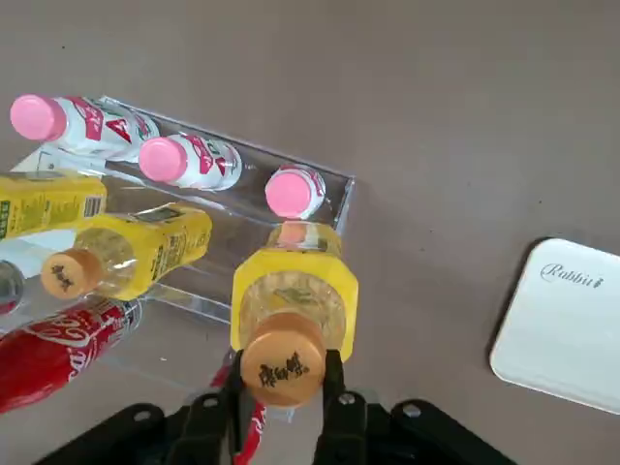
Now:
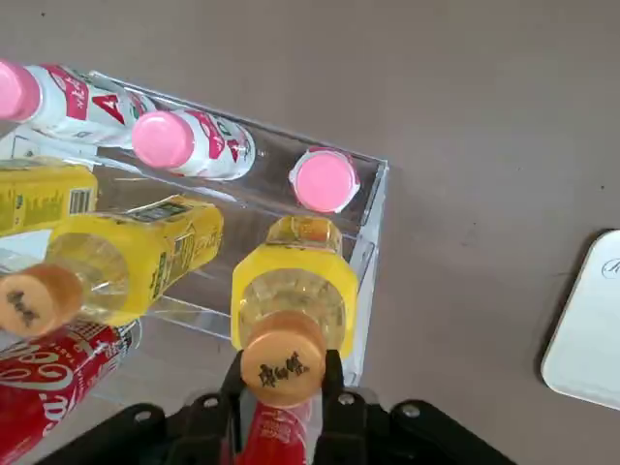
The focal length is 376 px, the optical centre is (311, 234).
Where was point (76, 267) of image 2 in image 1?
[96, 253]
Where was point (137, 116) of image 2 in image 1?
[141, 136]
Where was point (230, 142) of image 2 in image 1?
[218, 160]
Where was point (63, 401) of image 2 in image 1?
[83, 356]
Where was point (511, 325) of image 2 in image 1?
[464, 320]
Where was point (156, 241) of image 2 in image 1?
[156, 237]
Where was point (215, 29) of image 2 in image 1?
[209, 62]
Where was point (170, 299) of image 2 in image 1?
[164, 287]
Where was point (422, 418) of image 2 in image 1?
on the gripper
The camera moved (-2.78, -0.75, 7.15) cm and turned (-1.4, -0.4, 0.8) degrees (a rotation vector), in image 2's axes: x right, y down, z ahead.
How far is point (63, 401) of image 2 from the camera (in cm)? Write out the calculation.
In image 1: (83, 356)
Lens distortion: small
With the camera's turn undone = (83, 356) rotated by (1.4, 0.4, -0.8) degrees = (90, 349)
Parallax in y = 349 - 401 = -52 px
Pixels from centre = 349 - 234 = 115 px
Depth = (focal length * move down - pixels from centre * move ahead) / parallax = (376 * (-0.75) - 115 * 7.15) / (-52) = (-282 - 822.25) / (-52) = -1104.25 / (-52) = 21.2 cm
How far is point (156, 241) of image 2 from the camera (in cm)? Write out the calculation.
In image 1: (156, 237)
Lens distortion: small
With the camera's turn undone = (156, 237) rotated by (1.4, 0.4, -0.8) degrees = (159, 230)
Parallax in y = 230 - 241 = -11 px
Pixels from centre = 230 - 234 = -4 px
Depth = (focal length * move down - pixels from centre * move ahead) / parallax = (376 * (-0.75) - (-4) * 7.15) / (-11) = (-282 - (-28.6)) / (-11) = -253.4 / (-11) = 23.0 cm
